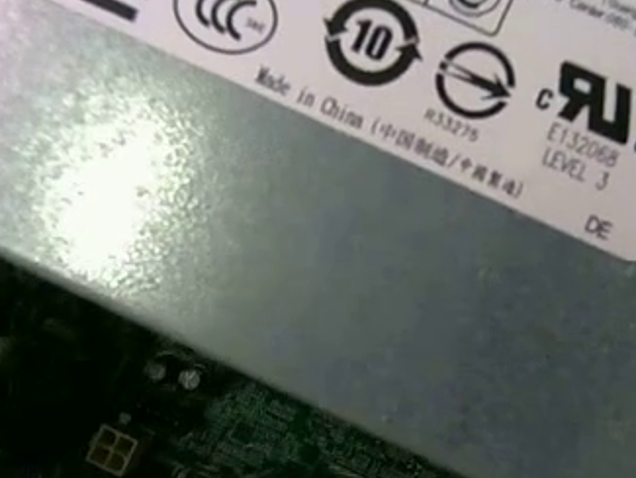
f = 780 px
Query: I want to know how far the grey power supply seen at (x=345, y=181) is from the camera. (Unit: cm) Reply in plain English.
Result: 5.8 cm, roughly.
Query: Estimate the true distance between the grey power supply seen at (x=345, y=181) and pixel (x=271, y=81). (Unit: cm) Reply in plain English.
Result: Close to 0.9 cm.
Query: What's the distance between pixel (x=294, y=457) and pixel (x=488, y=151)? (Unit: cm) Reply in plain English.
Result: About 15.1 cm apart.
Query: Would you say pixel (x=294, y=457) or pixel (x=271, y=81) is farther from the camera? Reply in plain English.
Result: That's pixel (x=294, y=457).
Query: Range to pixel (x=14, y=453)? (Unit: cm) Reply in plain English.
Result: Roughly 19.9 cm.
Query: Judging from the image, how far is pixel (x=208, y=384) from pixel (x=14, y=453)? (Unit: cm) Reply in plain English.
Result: Around 5.2 cm.
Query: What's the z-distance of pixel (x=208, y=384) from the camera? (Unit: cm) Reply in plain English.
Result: Looks like 19.8 cm.
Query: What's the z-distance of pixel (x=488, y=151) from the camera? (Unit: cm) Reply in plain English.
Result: Depth: 5.8 cm.
